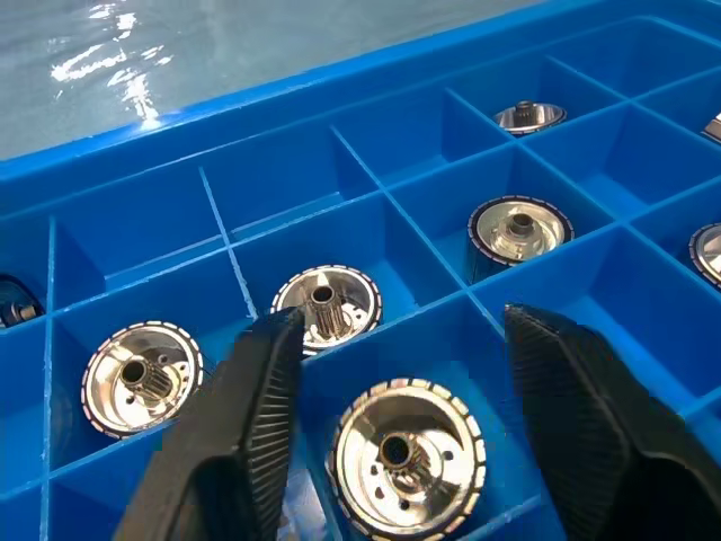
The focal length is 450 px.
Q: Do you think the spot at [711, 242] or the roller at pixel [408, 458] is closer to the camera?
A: The roller at pixel [408, 458].
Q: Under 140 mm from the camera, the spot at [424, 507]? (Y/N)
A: Y.
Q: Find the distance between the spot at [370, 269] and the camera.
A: 175 mm.
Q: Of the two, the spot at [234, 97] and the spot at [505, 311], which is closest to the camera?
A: The spot at [505, 311].
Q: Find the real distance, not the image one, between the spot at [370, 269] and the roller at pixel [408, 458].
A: 80 mm.
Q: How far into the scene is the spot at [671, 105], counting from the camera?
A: 180 mm.
